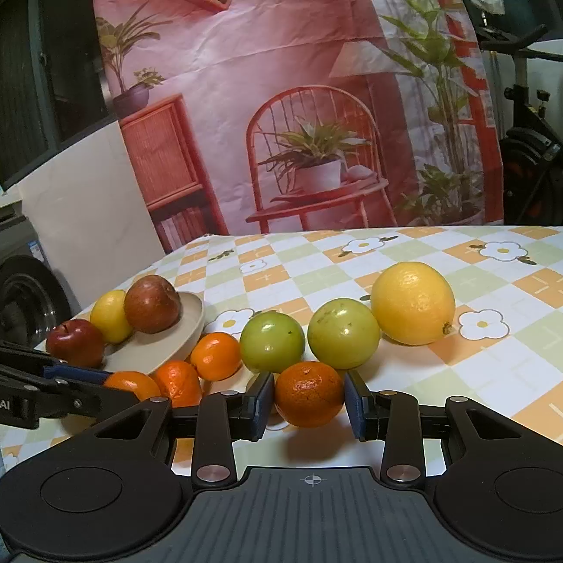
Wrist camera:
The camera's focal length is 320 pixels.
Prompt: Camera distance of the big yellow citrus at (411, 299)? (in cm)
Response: ~19.3 cm

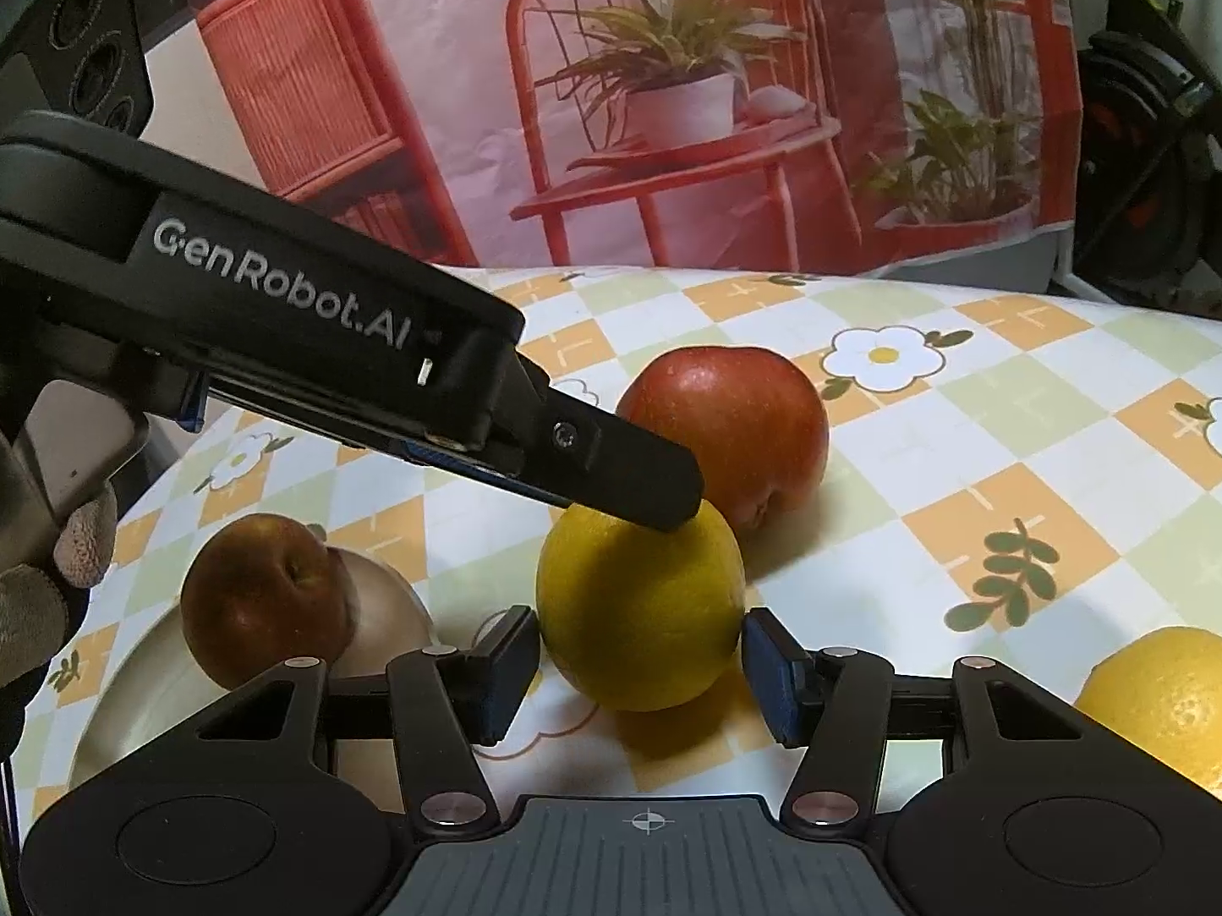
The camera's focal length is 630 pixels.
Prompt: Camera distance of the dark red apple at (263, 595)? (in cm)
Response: ~17.2 cm

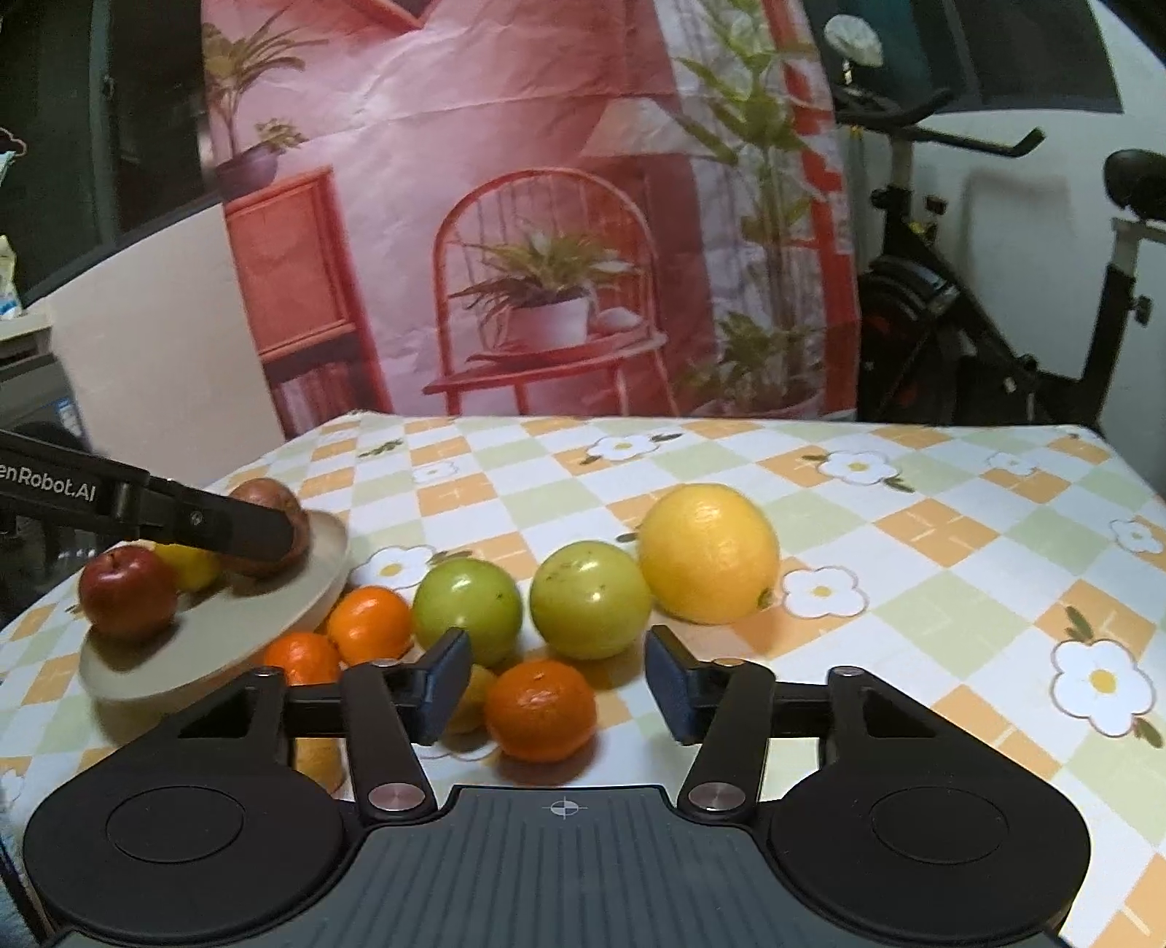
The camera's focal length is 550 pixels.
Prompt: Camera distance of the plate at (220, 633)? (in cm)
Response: ~26.3 cm

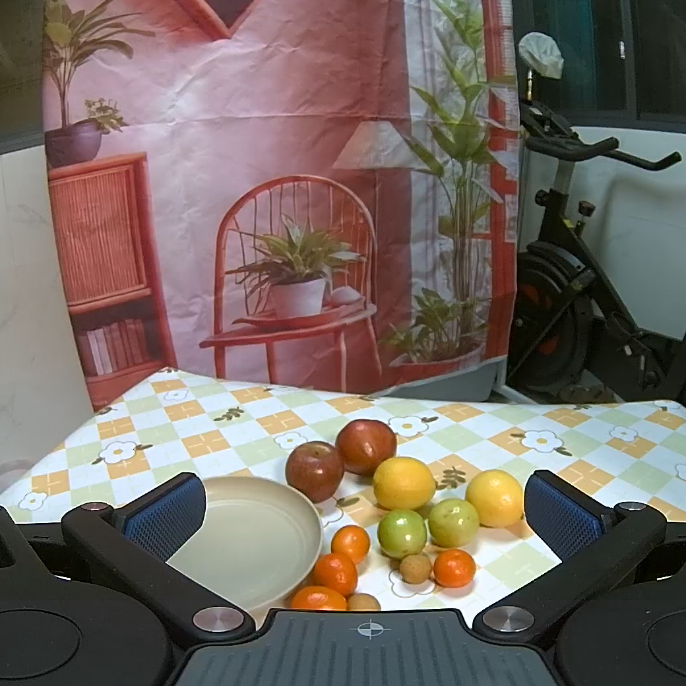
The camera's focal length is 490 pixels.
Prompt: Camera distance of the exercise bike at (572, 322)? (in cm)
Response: ~142.7 cm

